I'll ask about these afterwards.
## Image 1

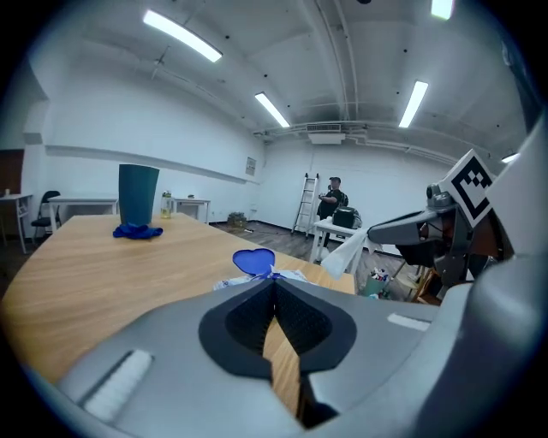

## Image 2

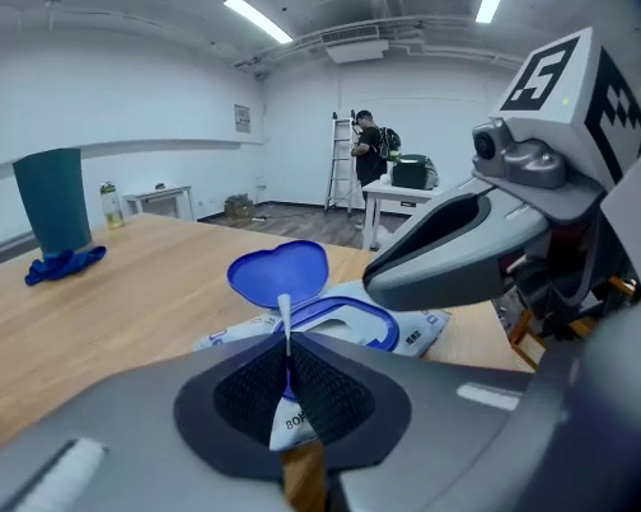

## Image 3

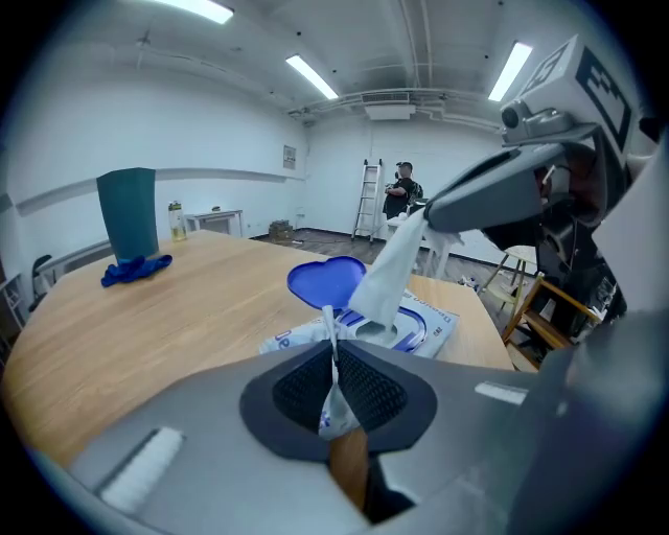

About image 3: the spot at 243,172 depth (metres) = 2.55
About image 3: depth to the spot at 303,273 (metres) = 0.19
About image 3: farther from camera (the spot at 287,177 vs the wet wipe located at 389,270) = spot at 287,177
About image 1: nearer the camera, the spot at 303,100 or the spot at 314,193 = spot at 303,100
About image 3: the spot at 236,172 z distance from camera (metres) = 2.44
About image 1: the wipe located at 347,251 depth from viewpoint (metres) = 0.18
